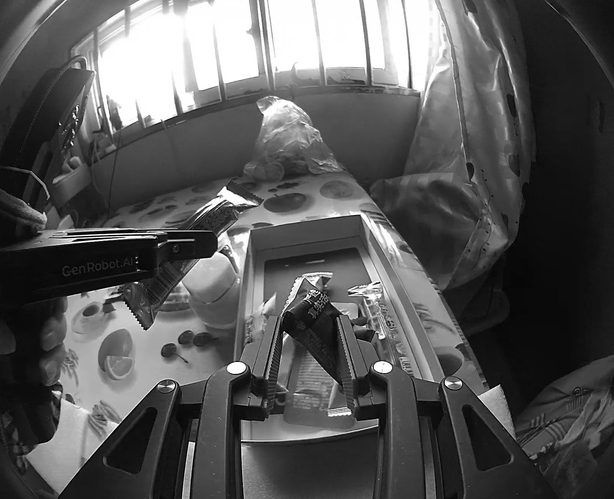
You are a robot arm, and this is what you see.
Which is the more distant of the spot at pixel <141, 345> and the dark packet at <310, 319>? spot at pixel <141, 345>
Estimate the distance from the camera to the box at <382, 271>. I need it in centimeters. 24.5
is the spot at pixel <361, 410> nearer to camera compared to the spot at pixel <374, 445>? yes
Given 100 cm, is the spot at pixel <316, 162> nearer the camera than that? yes
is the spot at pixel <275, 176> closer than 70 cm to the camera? yes
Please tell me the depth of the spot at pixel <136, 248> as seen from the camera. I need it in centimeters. 7.3
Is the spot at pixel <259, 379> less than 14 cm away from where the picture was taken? yes
